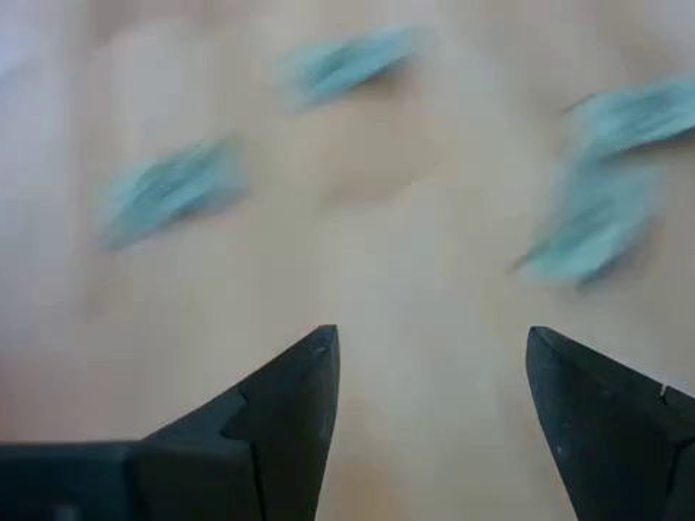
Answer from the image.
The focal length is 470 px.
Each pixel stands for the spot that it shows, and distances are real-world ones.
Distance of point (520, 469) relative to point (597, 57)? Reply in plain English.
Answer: Looks like 17.0 centimeters.
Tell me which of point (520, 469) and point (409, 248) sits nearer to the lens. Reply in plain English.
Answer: Point (520, 469).
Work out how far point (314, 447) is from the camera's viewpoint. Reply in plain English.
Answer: Depth: 8.5 centimeters.
